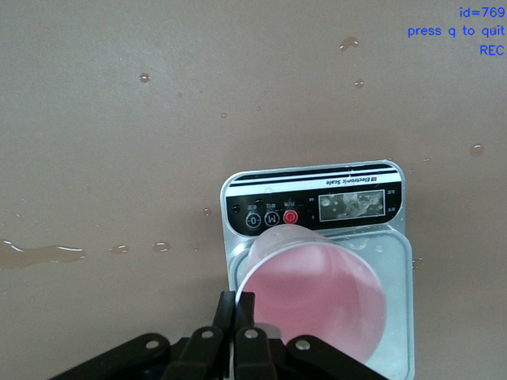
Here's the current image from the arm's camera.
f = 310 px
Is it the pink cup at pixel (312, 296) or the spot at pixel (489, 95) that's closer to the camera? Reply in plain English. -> The pink cup at pixel (312, 296), by the look of it.
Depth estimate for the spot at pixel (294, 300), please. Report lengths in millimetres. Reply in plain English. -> Maybe 226 millimeters.
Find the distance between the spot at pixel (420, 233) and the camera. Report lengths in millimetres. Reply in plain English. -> The depth is 280 millimeters.
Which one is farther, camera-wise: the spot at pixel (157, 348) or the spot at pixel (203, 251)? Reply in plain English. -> I think the spot at pixel (203, 251).
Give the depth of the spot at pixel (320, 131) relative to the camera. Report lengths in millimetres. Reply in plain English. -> Estimated at 259 millimeters.
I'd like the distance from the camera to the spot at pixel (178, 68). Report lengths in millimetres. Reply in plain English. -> The depth is 243 millimeters.
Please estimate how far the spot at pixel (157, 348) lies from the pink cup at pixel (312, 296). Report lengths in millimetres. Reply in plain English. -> Roughly 140 millimeters.
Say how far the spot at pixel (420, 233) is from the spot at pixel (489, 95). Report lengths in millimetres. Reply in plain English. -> About 133 millimeters, straight-line.
